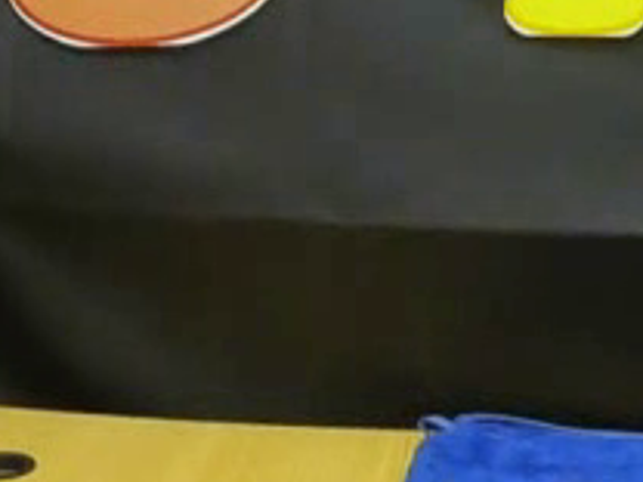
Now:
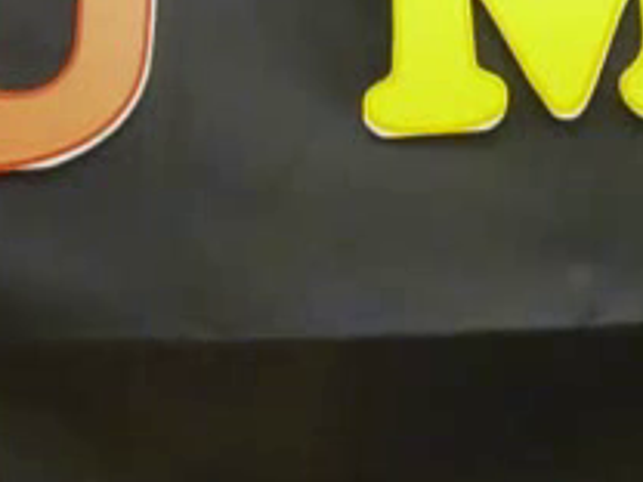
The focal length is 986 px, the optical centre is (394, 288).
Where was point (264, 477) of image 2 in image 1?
[386, 358]
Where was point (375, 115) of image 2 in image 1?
[517, 14]
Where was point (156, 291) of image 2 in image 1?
[288, 177]
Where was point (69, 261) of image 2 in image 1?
[201, 137]
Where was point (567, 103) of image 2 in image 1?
out of view
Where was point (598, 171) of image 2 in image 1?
out of view
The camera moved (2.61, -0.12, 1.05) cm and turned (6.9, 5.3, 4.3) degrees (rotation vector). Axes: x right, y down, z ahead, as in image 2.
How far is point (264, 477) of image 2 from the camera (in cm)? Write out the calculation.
In image 1: (386, 358)
Lens distortion: too large to triangulate
Depth ≈ 71.7 cm
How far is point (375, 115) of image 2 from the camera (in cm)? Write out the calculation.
In image 1: (517, 14)
Lens distortion: too large to triangulate
Depth ≈ 71.8 cm
